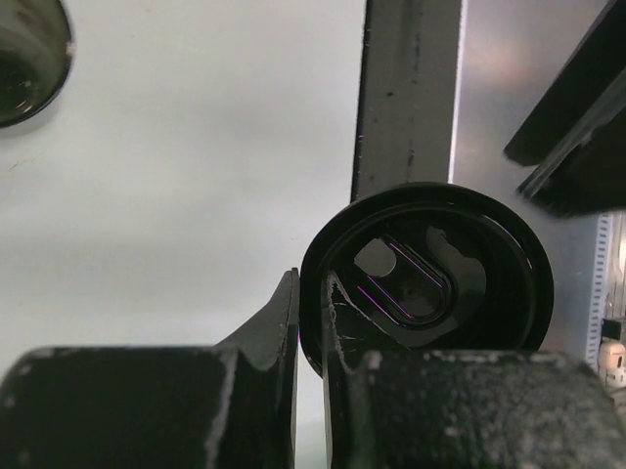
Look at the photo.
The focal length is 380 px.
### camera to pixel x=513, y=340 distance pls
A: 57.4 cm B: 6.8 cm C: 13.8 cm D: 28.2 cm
C

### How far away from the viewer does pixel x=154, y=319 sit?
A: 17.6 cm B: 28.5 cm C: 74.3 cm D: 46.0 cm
B

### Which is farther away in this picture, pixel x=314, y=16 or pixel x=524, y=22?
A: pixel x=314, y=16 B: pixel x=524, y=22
B

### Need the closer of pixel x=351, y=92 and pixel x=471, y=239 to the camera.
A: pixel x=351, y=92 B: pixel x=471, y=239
B

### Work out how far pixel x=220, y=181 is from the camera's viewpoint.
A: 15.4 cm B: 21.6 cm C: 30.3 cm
C

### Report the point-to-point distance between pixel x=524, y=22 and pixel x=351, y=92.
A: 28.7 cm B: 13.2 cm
A

